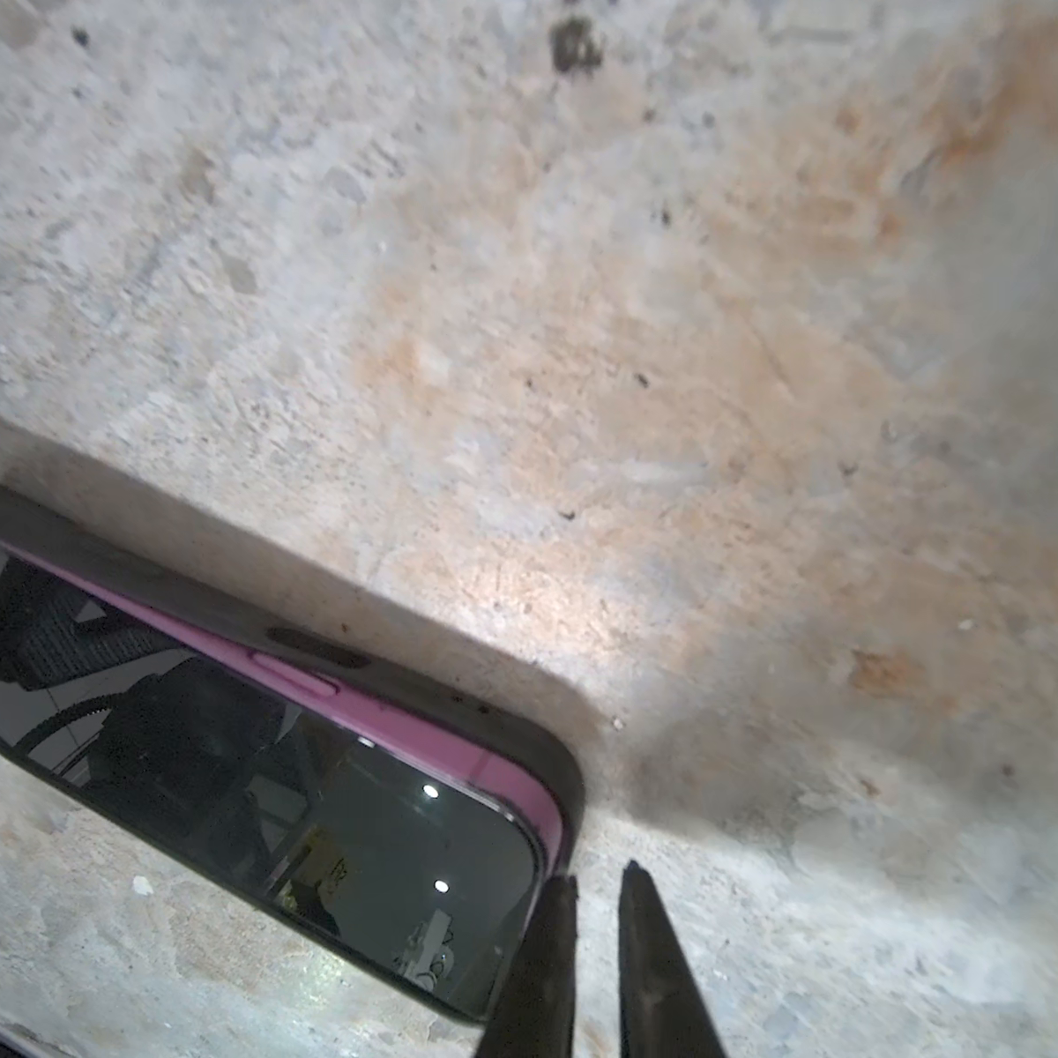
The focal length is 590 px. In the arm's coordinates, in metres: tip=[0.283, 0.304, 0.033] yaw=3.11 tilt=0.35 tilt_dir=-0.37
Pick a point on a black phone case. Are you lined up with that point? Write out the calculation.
Black phone case: at (225, 607)
Spot straight below the gripper: (609, 830)
Error right in the picture ≈ -0.071 m
Error up in the picture ≈ 0.036 m
Picture right, in the arm's axes = (cos(yaw), sin(yaw)) = (cos(3.11), sin(3.11)) = (-1.000, 0.032)
Picture up, in the arm's axes = (-sin(yaw), cos(yaw)) = (-0.032, -1.000)
Move = error right × picture right + error up × picture up = -0.071 × (-1.000, 0.032) + 0.036 × (-0.032, -1.000) = (0.070, -0.038) m
Target = tip + move = (0.283, 0.304) + (0.070, -0.038) = (0.353, 0.266) m
Length of the move = √(0.070² + (-0.038)²) = 0.080 m
Lined up (within 0.02 m)? 0.080 ≥ 0.02, so no
